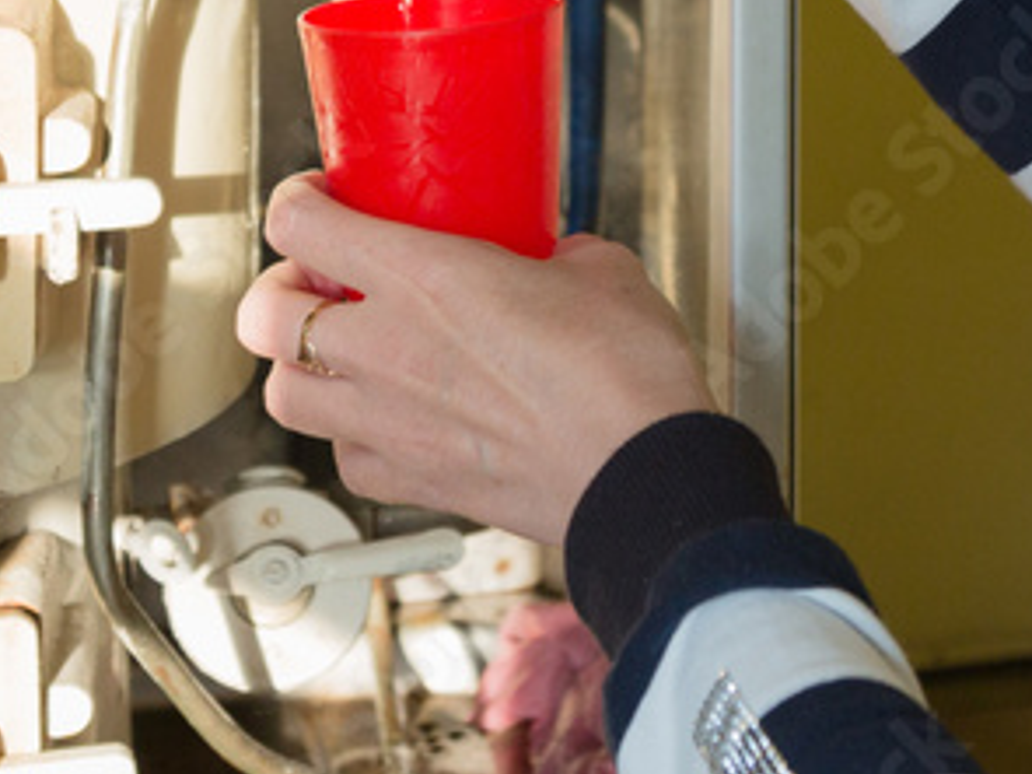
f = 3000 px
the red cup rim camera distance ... 36.4 in
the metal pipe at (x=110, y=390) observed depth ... 41.7 in
